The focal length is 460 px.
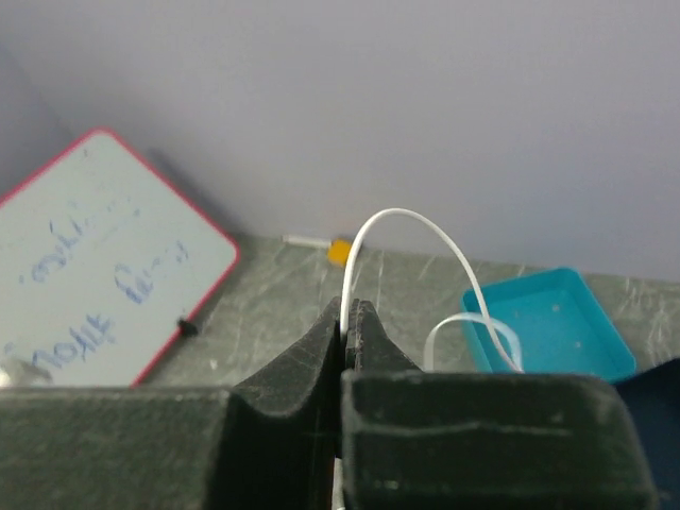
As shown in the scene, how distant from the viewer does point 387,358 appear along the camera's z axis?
0.301 feet

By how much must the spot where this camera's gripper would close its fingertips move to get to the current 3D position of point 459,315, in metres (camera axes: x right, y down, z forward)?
(0.177, 0.073, 0.537)

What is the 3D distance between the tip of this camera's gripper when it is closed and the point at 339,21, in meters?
0.498

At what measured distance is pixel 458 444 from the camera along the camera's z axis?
0.099 ft

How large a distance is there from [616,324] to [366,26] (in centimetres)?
54.7

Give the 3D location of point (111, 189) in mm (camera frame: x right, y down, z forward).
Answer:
(-348, -100, 724)

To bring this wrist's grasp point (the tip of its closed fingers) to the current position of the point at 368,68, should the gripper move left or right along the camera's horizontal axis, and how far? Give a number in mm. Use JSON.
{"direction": "right", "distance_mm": 32}

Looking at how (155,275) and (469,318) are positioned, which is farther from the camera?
(155,275)

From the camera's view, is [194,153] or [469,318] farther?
[194,153]

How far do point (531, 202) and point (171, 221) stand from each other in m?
0.565

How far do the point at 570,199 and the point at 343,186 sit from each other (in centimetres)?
34.1

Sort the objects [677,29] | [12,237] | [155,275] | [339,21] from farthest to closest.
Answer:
[155,275]
[12,237]
[339,21]
[677,29]

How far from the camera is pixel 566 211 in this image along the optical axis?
652mm

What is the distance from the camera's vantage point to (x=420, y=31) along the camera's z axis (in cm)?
52.7

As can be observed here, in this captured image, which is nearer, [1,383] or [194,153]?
[1,383]

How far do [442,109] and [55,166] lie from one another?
1.817 ft

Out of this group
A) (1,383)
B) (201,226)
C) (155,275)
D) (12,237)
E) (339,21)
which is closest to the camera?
(1,383)

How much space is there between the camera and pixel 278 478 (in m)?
0.051

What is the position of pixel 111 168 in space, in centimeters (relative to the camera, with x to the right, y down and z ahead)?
(-35.0, -13.3, 72.7)

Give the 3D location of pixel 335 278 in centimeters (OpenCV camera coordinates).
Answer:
(-0.7, 4.1, 80.4)

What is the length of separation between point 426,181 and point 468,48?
0.687 feet

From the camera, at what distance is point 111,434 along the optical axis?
32 mm

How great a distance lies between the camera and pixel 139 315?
0.718 meters

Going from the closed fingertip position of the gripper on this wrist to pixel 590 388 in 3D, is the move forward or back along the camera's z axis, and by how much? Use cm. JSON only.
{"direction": "back", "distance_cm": 11.7}

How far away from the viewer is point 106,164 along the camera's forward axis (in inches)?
28.55

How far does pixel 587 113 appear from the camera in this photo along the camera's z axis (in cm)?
53.6

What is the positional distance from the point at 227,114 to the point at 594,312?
0.615 m
